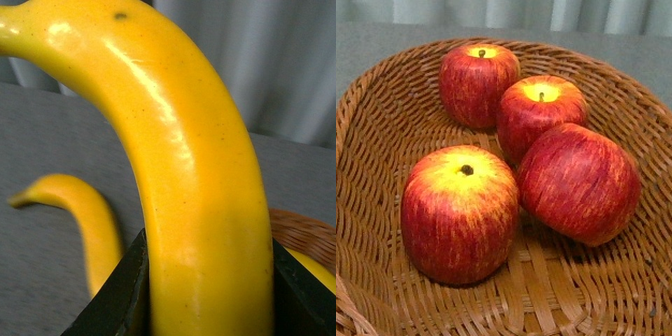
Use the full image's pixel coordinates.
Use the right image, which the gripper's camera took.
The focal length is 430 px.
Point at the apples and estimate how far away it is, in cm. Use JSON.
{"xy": [458, 215], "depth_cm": 21.7}
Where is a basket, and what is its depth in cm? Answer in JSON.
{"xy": [356, 122], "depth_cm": 29.9}
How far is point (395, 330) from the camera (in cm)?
20.8
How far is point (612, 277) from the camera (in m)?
0.248
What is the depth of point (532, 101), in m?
0.303
